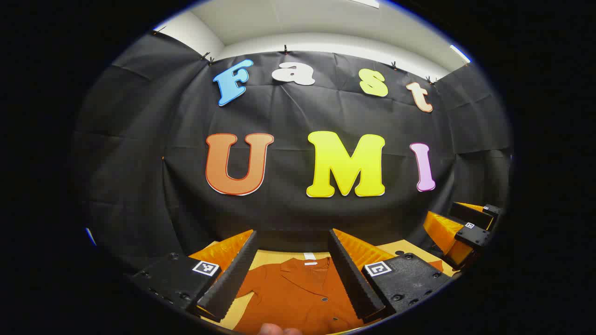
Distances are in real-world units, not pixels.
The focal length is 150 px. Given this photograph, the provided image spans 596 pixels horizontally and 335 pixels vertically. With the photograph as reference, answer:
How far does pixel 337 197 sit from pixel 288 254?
38.4cm

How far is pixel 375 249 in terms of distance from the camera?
0.093 meters

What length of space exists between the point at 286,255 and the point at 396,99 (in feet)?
3.683

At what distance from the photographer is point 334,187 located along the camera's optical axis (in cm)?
58.5

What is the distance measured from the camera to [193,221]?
59.8cm

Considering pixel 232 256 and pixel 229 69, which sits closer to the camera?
pixel 232 256

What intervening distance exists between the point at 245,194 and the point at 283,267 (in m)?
0.377

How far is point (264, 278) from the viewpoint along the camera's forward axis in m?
0.388

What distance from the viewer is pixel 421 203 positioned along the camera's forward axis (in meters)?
0.566

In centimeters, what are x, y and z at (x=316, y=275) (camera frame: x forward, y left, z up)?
(42.4, -7.6, -44.9)

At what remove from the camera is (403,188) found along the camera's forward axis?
0.565m

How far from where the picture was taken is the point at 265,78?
2.136 feet

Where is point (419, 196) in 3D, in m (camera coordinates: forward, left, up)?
(0.565, -0.636, -0.150)

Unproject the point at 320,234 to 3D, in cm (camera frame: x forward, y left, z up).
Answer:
(58.7, -10.4, -31.7)

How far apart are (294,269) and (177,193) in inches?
27.02

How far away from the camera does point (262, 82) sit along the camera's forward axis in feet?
2.124

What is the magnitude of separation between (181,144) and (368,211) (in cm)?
96.1

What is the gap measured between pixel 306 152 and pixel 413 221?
2.369 ft

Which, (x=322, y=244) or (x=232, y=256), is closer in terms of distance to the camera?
(x=232, y=256)

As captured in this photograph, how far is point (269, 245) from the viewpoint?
605 millimetres
